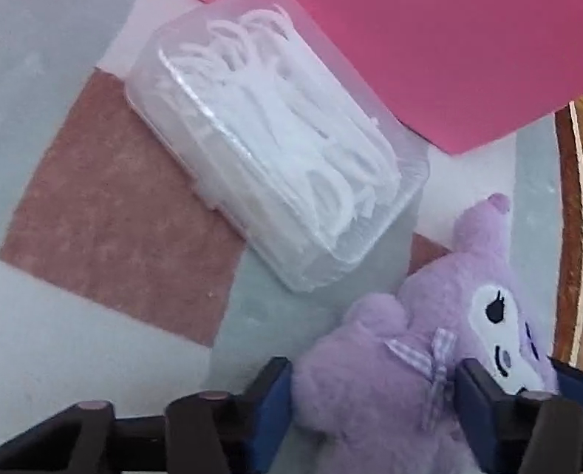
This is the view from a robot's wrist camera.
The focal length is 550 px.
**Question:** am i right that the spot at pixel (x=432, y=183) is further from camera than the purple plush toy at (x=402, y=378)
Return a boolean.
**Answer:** True

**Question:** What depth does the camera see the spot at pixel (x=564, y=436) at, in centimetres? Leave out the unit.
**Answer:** 7.8

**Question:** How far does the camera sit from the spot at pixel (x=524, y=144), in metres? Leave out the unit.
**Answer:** 0.270

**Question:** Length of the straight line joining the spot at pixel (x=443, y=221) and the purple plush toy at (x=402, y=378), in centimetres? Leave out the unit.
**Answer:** 9.4

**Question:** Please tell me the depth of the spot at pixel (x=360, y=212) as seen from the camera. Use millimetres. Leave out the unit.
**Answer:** 166

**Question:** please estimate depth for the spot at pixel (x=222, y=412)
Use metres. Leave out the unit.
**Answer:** 0.100

